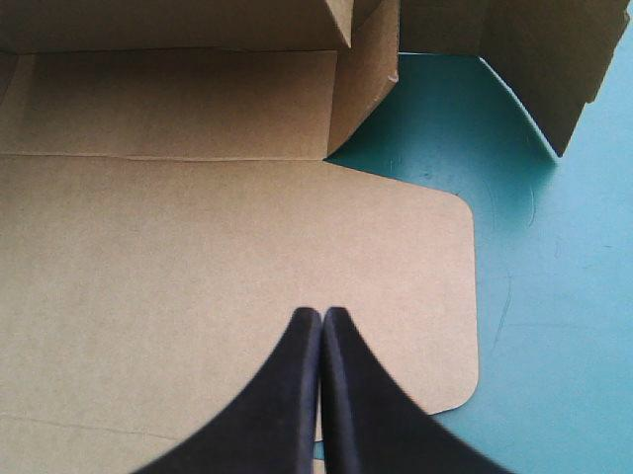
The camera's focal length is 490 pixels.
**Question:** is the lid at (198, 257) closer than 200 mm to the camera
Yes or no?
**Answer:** no

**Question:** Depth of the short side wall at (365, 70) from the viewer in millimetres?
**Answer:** Maybe 300 mm.

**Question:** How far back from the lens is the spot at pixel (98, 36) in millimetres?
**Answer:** It's about 368 mm away.

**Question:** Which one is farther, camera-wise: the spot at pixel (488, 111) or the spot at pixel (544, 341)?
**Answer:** the spot at pixel (488, 111)

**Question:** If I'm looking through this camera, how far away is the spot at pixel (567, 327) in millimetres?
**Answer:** Somewhere near 266 mm.

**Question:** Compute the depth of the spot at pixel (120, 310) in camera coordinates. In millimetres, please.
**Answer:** Depth: 311 mm.

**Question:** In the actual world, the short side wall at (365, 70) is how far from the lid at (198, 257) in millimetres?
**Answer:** They're about 159 mm apart.

